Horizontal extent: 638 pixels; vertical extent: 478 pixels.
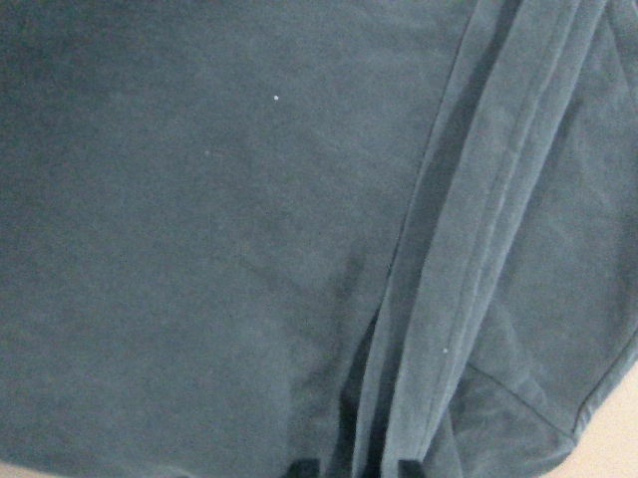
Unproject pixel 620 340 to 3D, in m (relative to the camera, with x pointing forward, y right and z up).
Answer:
(0.200, 0.131, -0.045)

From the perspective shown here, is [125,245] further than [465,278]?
No

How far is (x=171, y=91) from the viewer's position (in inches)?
5.77

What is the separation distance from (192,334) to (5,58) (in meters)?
0.099

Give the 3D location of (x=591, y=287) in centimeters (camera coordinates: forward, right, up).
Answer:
(19.6, 11.5, -2.1)

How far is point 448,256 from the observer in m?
0.173

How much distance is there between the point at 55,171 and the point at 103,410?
2.95 inches

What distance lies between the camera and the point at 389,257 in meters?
0.169

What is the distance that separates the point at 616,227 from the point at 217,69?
17.5 cm

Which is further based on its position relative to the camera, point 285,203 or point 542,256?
point 542,256

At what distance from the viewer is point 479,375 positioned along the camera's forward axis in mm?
180

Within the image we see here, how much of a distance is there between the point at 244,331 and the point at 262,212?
0.040 meters

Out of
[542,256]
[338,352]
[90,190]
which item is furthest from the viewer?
[542,256]

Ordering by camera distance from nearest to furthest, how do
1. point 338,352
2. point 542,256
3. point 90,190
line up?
point 90,190
point 338,352
point 542,256

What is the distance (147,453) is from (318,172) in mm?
108

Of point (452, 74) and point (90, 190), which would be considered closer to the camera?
point (90, 190)

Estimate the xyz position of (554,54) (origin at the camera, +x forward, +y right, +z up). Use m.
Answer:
(0.185, 0.094, 0.074)

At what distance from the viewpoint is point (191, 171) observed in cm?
14.9

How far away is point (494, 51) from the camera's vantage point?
0.179 m

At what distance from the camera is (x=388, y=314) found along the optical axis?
168 millimetres

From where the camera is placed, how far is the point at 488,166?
6.99 inches

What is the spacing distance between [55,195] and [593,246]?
204mm

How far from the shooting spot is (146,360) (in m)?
0.147
